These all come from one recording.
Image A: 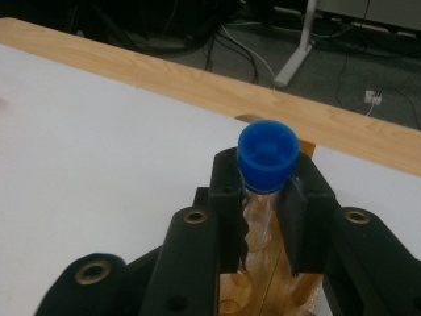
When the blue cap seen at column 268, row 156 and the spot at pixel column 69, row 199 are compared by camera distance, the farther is the spot at pixel column 69, row 199.
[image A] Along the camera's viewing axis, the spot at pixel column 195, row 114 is 33.7 cm out.
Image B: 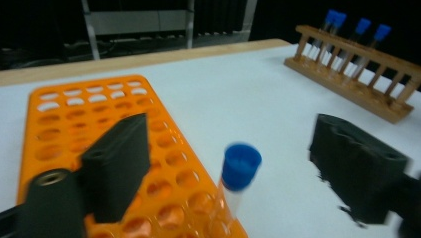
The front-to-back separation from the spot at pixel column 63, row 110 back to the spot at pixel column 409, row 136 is 11.9 cm.
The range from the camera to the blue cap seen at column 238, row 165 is 9.4 cm.
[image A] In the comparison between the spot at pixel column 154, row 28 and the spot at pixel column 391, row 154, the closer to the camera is the spot at pixel column 391, row 154.
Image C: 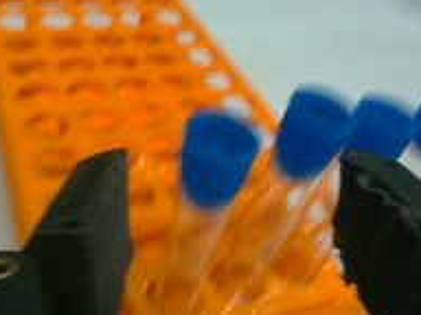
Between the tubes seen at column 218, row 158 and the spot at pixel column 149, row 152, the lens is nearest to the tubes seen at column 218, row 158.
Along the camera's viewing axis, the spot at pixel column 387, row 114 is 12.4 cm out.
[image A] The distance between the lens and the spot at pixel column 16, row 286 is 22.0 cm.
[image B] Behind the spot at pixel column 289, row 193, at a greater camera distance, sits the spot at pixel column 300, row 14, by 99.6 cm.
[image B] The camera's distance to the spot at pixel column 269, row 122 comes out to 31.8 cm.
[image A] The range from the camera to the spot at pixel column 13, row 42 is 50.5 cm.
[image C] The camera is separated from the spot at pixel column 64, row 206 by 8.0 cm.
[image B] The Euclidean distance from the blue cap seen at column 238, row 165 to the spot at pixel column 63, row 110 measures 20.0 cm.
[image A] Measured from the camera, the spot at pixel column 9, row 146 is 31.5 cm away.
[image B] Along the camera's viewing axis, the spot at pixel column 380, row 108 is 36.1 cm out.
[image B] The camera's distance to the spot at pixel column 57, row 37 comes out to 134.9 cm.
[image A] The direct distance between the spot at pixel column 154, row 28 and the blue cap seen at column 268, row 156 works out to 160.4 cm.
